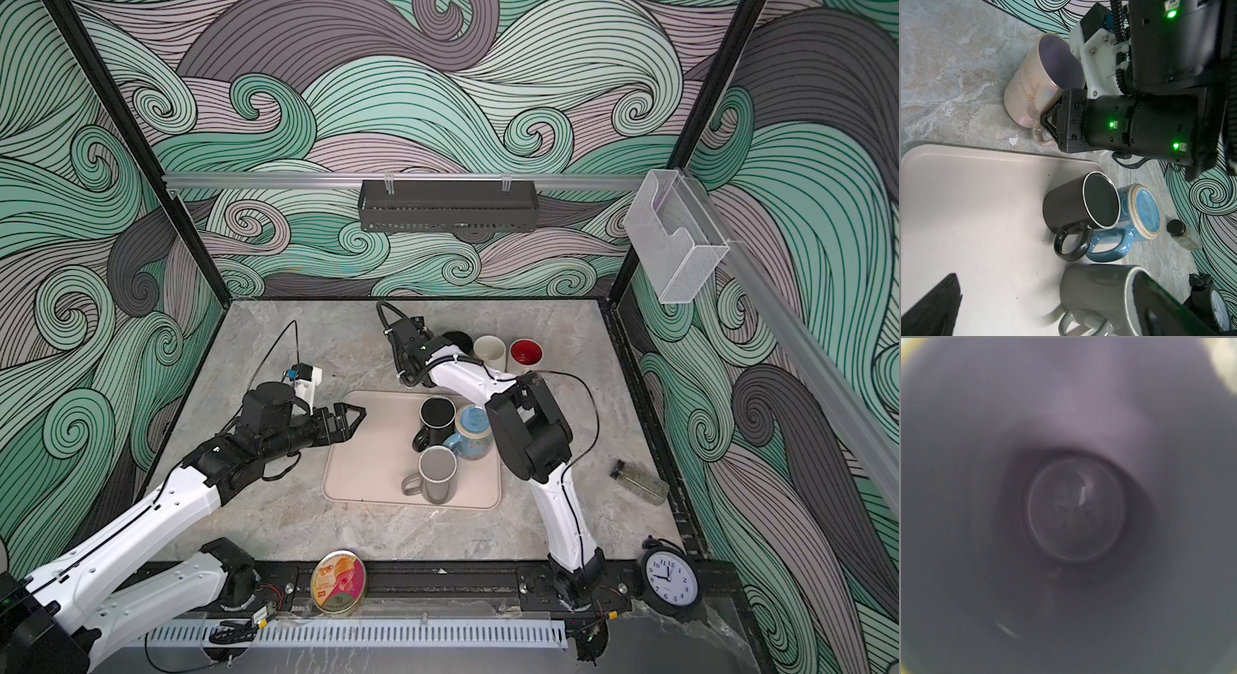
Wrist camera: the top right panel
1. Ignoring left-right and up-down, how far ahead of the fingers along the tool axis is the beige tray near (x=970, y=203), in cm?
15.2 cm
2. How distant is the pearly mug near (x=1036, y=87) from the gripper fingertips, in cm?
23.8 cm
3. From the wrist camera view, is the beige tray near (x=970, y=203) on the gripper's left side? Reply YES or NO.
YES
